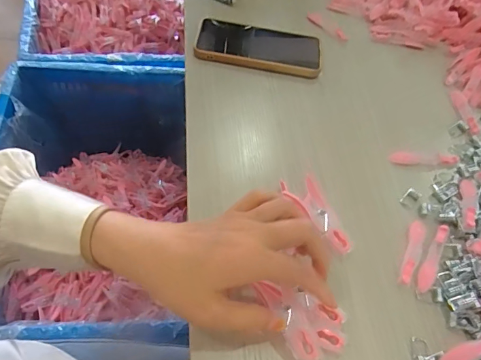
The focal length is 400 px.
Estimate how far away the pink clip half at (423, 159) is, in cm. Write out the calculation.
Edge pixels: (389, 158), (458, 158)
True size ≈ 7.6 cm
Size in the image = 458 - 389 = 69 px
Depth = focal length × true size / size in the image = 400 × 7.6 / 69 = 44.1 cm
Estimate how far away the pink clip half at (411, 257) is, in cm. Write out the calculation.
Edge pixels: (419, 220), (405, 285)
True size ≈ 6.2 cm
Size in the image = √((419 - 405)² + (285 - 220)²) = 66 px
Depth = focal length × true size / size in the image = 400 × 6.2 / 66 = 37.6 cm
